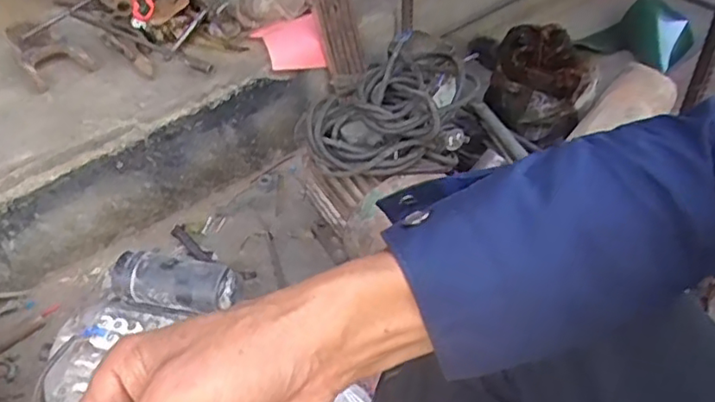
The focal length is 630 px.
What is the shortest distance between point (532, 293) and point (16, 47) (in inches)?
42.11

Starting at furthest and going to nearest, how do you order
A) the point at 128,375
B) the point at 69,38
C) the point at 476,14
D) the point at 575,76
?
1. the point at 476,14
2. the point at 69,38
3. the point at 575,76
4. the point at 128,375

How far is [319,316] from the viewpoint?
274 mm

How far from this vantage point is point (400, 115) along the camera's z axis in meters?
0.80

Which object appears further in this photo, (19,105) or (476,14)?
(476,14)

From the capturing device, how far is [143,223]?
102.3 cm

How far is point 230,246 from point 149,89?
289 mm

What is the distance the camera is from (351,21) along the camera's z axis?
111.9 cm

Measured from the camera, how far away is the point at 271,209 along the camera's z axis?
1.06 m

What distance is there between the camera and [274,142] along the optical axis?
1121 mm

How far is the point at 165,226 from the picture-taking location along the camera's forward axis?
1042 millimetres

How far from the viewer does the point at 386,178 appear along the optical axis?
807mm

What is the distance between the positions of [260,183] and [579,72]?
0.55 metres

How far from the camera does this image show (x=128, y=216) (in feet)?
3.28

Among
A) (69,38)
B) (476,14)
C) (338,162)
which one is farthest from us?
(476,14)

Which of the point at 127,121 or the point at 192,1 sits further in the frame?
the point at 192,1

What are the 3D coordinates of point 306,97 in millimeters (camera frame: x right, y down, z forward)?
(-90, -185, 1131)

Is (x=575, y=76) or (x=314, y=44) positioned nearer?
(x=575, y=76)

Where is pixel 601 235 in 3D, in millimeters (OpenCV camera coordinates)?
(119, 17, 309)

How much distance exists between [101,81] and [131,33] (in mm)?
113

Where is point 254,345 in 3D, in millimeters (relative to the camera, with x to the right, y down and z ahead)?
(-41, 58, 254)

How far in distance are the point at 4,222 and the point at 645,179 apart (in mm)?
849

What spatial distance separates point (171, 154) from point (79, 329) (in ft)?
1.25
